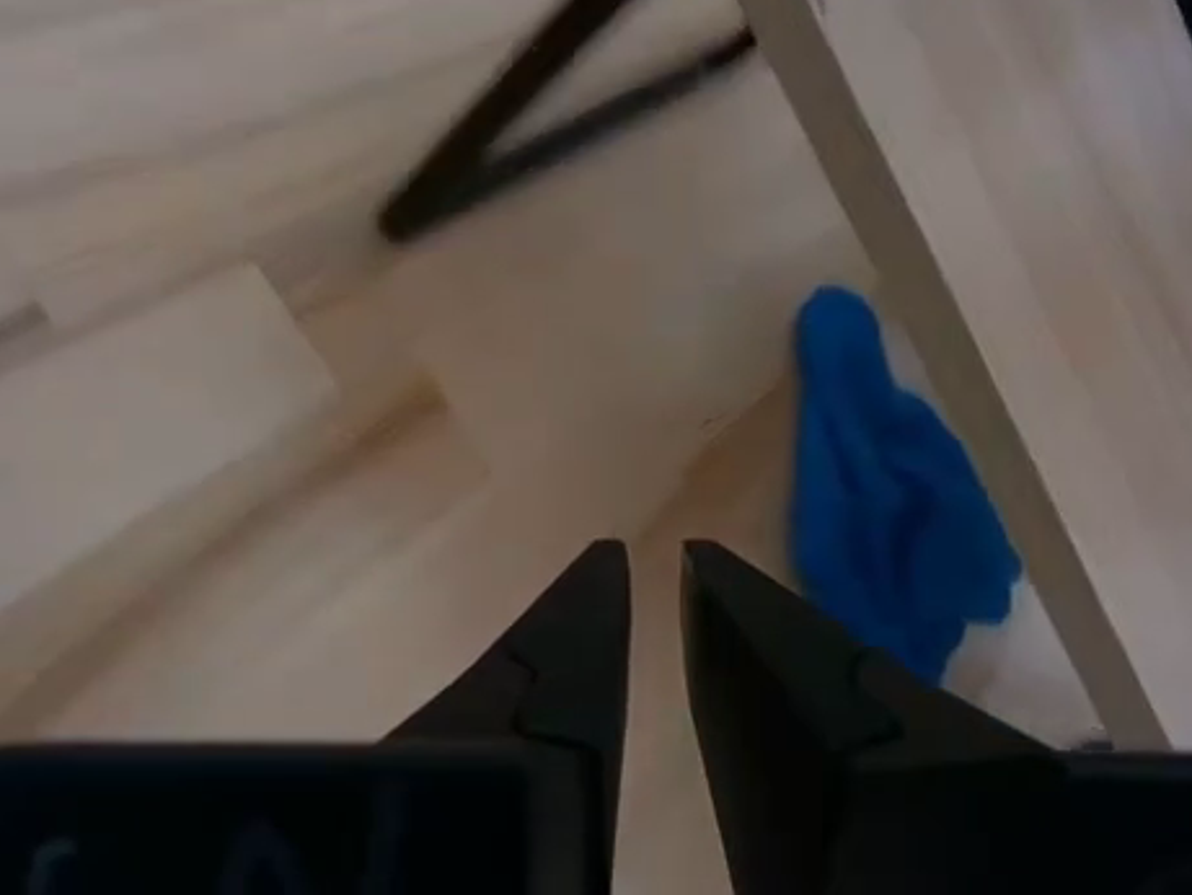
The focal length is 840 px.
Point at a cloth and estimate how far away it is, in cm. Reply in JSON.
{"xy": [903, 557], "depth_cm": 33.6}
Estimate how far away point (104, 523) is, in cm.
19.1
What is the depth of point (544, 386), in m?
0.271
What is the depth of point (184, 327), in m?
0.209
